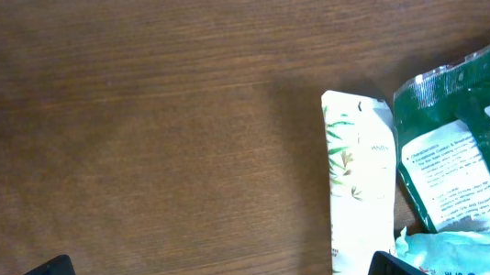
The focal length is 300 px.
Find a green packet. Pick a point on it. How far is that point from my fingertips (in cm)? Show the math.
Where the fingertips would meet: at (220, 270), depth ≈ 9.5 cm
Green packet: at (456, 102), depth ≈ 22.3 cm
Forward = object depth - fingertip depth = 22.3 - 9.5 = 12.8 cm
Right of the fingertips ≈ 17.7 cm
Down from the fingertips ≈ -8.1 cm
Straight-line distance = √(forward² + right² + down²) = √(12.8² + 17.7² + (-8.1)²) = 23.3 cm
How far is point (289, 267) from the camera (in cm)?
23.3
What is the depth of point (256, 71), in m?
0.24
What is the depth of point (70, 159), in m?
0.24
